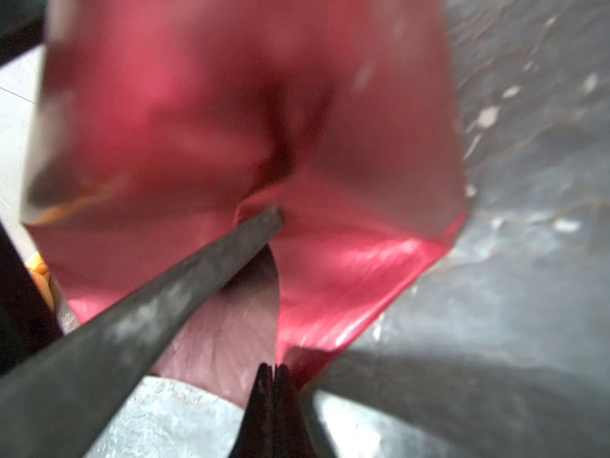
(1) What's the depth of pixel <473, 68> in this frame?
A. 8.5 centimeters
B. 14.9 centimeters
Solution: A.
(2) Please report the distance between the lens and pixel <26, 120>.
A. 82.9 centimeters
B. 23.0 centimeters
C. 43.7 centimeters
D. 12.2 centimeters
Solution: C.
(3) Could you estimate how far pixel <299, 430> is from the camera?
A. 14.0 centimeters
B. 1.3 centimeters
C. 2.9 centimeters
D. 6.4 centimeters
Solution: D.
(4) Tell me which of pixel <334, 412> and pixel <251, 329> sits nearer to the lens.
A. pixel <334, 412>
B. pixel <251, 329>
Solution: A.
